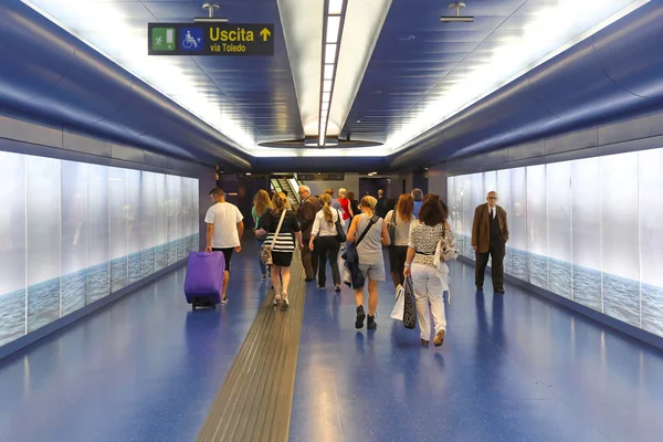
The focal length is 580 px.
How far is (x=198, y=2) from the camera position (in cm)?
538

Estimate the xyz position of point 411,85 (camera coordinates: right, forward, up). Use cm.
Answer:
(134, 971, 227)

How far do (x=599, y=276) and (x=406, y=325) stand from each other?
3010 millimetres

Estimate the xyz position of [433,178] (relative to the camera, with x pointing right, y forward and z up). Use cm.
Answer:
(353, 2003, 147)

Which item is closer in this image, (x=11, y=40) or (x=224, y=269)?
(x=11, y=40)

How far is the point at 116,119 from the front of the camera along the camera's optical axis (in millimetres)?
7859

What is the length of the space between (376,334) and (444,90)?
203 inches

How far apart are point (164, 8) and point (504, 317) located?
19.2 ft

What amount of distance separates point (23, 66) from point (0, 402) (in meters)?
2.77

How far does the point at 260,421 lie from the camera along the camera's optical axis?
431 centimetres

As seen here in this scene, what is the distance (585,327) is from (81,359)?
241 inches

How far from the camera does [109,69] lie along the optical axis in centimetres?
635

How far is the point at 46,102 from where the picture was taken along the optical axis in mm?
5941

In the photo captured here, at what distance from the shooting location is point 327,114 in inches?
565

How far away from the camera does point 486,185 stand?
1370 centimetres

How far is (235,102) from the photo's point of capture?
37.0 ft

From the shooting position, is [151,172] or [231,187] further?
[231,187]

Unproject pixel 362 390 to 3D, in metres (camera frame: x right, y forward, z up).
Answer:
(0.27, 5.01, -1.47)

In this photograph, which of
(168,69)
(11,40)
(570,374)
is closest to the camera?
(11,40)

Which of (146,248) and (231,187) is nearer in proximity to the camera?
(146,248)

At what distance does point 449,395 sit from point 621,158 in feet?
14.6

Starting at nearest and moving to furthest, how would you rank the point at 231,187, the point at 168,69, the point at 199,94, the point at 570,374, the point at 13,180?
the point at 570,374, the point at 13,180, the point at 168,69, the point at 199,94, the point at 231,187

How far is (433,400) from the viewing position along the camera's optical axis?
477cm
